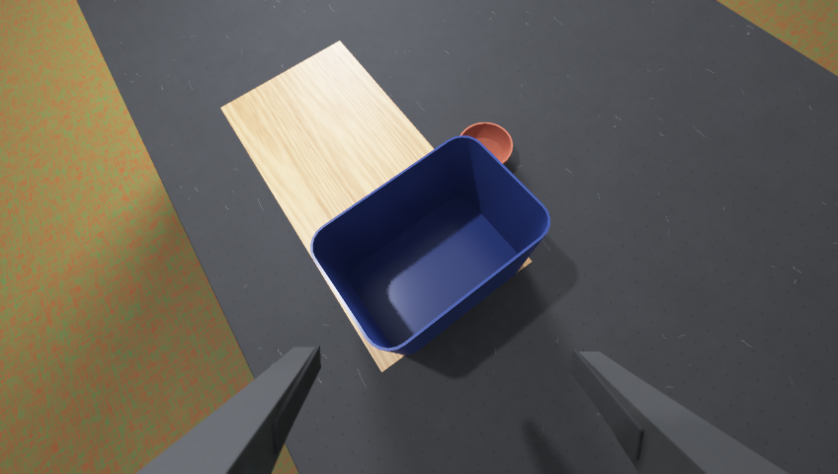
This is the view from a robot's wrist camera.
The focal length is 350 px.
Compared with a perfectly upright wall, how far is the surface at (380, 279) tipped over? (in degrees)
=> 90
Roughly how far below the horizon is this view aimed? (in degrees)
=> 69
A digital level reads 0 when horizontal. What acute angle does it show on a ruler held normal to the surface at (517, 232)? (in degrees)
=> 0
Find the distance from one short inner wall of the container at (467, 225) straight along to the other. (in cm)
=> 18
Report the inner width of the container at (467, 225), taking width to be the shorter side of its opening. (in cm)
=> 12
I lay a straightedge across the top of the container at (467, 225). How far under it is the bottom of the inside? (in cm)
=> 12
